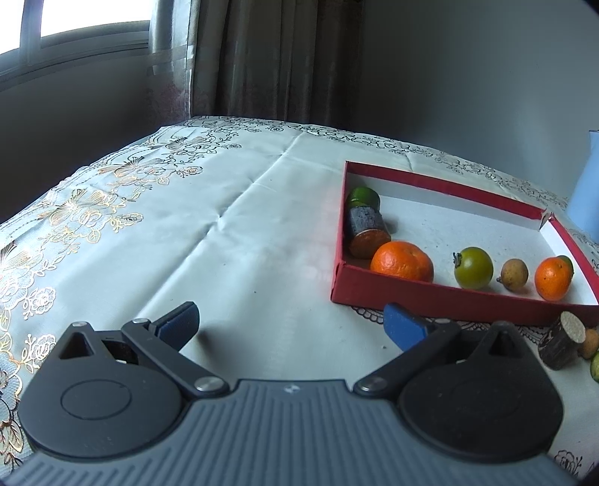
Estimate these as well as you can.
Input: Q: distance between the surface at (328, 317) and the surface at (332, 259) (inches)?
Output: Close to 2.3 inches.
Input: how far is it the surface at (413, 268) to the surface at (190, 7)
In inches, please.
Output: Roughly 28.8 inches in a straight line.
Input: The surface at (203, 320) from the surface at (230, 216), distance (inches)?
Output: ~4.6 inches
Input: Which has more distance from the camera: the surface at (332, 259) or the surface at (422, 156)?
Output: Looks like the surface at (422, 156).
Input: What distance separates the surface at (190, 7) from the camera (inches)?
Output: The surface at (190, 7) sits about 18.6 inches away.
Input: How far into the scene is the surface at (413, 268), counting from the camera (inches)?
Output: I'd estimate 6.4 inches.
